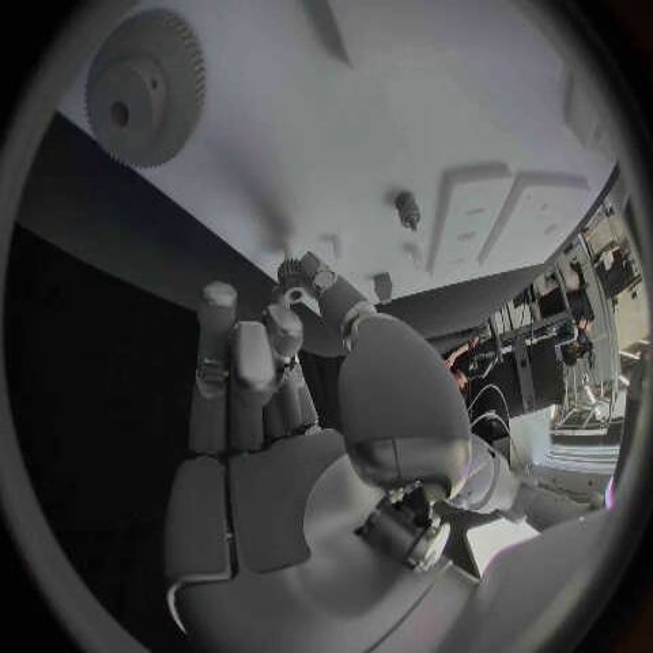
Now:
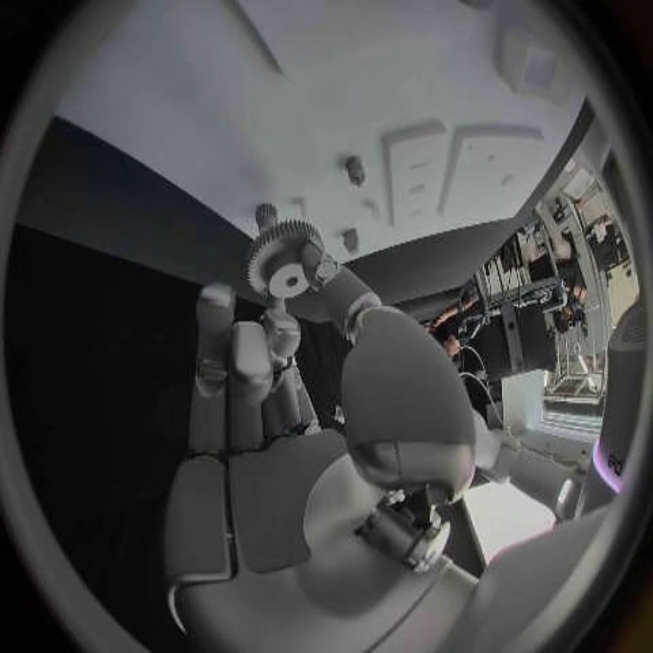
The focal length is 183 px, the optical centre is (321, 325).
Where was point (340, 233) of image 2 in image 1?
[371, 276]
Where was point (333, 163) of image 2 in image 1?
[383, 198]
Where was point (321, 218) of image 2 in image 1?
[355, 260]
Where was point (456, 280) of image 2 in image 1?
[474, 321]
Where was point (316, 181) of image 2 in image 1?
[358, 218]
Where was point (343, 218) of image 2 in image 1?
[379, 262]
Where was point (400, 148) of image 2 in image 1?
[461, 191]
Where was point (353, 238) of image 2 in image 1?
[386, 284]
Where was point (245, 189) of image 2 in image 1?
[269, 219]
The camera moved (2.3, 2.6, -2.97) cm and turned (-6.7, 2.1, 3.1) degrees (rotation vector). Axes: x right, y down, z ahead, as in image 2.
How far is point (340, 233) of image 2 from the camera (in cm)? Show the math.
Same point in image 1: (371, 276)
Lens distortion: too large to triangulate
Estimated depth ≈ 22.2 cm
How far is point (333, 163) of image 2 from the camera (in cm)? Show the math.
Same point in image 1: (383, 198)
Lens distortion: too large to triangulate
Estimated depth ≈ 12.8 cm
